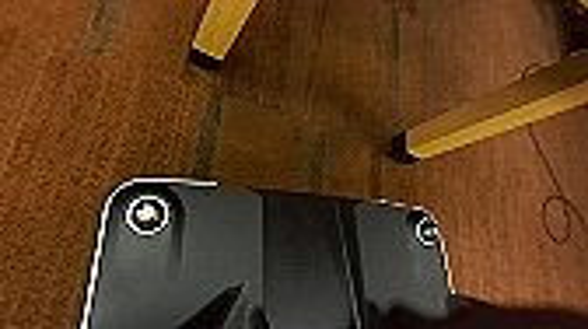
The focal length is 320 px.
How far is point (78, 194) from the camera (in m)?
0.663
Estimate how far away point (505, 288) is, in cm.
123.3
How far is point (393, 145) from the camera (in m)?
1.117
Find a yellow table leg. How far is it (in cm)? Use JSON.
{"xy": [551, 92], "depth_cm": 72.0}
